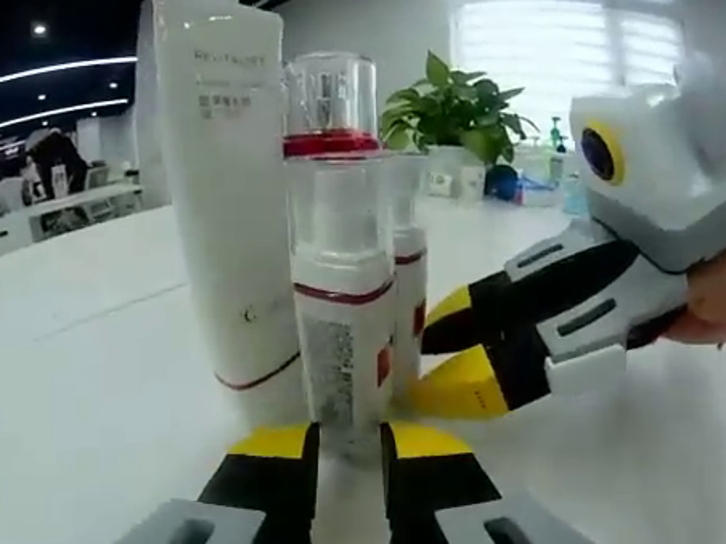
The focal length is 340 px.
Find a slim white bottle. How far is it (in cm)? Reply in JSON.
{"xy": [342, 263], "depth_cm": 9.6}
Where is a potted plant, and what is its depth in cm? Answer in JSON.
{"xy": [453, 108], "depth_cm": 73.2}
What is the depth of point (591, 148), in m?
0.103
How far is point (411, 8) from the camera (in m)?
1.911
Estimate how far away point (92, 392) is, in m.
0.156
